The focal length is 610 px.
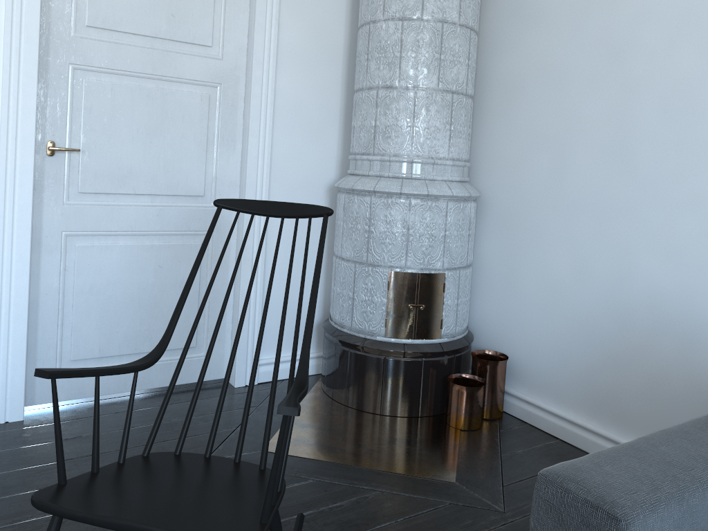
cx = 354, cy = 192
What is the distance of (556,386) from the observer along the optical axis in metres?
2.70

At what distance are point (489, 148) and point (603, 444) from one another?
1.43 meters

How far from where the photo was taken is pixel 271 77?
9.87 ft

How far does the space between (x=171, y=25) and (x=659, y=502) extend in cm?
256

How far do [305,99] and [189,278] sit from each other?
1561mm

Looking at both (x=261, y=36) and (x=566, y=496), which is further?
(x=261, y=36)

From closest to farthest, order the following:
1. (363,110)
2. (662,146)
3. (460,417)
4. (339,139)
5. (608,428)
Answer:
(662,146) < (608,428) < (460,417) < (363,110) < (339,139)

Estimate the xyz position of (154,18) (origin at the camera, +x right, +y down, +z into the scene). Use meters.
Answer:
(-0.91, -0.79, 2.76)

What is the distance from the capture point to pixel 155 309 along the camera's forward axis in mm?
2858

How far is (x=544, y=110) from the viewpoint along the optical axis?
2807 millimetres

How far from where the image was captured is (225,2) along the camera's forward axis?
294cm

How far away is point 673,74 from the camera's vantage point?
90.8 inches

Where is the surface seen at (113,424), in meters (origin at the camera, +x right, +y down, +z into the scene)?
(-1.00, 0.96, 2.53)

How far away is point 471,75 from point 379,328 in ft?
4.21

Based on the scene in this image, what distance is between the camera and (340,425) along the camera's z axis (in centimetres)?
265

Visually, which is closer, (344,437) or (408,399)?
(344,437)

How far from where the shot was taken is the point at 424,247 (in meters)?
2.78

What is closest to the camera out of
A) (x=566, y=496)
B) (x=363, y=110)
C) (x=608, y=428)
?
(x=566, y=496)

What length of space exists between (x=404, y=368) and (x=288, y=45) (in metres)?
1.67

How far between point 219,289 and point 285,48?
125 cm

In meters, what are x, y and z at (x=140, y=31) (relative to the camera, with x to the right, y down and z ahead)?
(-0.96, -0.72, 2.73)

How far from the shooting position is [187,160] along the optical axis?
289 cm

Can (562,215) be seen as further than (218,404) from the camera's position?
Yes
